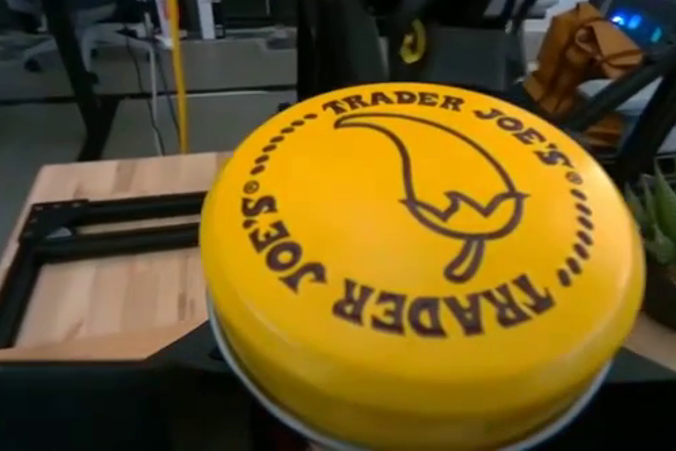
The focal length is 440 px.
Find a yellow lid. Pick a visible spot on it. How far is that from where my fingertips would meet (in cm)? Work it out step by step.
Where the fingertips would meet: pixel (376, 288), depth ≈ 11.0 cm
Yellow lid: pixel (422, 246), depth ≈ 5.7 cm
Forward = object depth − fingertip depth = 5.7 − 11.0 = -5.3 cm
Right of the fingertips ≈ 0.1 cm
Down from the fingertips ≈ -1.5 cm
Distance = √(forward² + right² + down²) = √((-5.3)² + 0.1² + (-1.5)²) = 5.5 cm
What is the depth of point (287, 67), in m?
2.960
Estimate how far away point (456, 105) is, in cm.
7.7
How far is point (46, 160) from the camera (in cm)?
219.4
